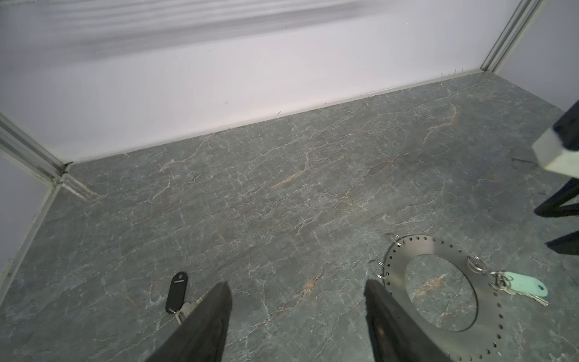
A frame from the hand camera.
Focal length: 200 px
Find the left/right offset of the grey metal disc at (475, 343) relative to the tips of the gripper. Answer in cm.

21 right

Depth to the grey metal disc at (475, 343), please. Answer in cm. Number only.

23

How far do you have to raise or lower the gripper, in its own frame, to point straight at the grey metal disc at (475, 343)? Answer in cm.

18 down

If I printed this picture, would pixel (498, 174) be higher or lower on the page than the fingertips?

higher

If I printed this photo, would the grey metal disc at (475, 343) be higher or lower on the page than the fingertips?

lower

